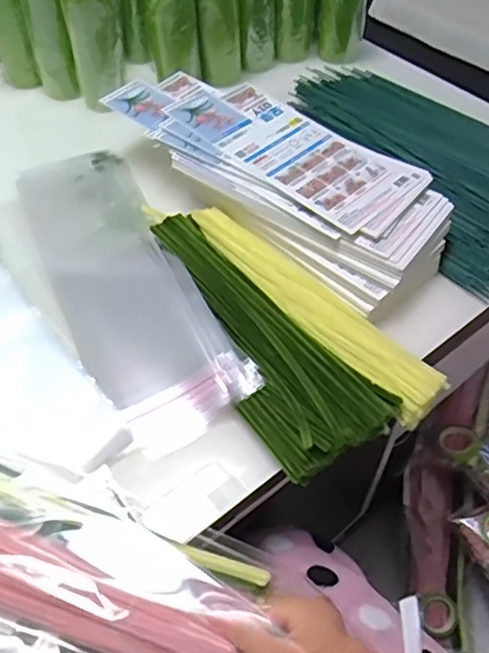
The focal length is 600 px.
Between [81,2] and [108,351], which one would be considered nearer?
[108,351]

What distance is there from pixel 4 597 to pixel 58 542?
0.045 metres

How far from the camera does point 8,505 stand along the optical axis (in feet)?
1.341

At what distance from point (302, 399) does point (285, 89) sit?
49.3cm

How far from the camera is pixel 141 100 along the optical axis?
695mm

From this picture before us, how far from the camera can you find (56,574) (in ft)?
1.280

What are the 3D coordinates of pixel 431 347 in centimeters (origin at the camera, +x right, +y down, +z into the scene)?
(19.2, 2.1, 61.4)

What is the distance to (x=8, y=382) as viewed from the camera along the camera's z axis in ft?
1.727

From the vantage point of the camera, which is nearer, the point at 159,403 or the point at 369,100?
the point at 159,403

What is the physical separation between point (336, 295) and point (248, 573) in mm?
276

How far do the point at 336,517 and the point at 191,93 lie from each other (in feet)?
2.040

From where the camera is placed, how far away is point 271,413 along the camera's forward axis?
49.7cm

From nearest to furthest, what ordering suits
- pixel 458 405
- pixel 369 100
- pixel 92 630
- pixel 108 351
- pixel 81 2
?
1. pixel 92 630
2. pixel 108 351
3. pixel 81 2
4. pixel 369 100
5. pixel 458 405

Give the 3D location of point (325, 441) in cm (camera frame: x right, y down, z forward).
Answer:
(6.4, 9.1, 47.7)

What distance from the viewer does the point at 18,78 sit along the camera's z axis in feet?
2.743

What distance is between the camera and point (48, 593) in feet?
1.269

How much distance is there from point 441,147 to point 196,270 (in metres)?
0.364

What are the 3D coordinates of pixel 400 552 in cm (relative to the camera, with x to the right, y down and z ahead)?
(23.2, 33.6, 90.2)

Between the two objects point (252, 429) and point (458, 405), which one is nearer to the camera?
point (252, 429)

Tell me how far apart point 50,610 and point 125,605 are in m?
0.048

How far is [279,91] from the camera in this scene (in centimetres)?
79.8

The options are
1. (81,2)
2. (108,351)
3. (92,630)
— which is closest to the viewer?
(92,630)

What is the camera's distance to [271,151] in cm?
63.2
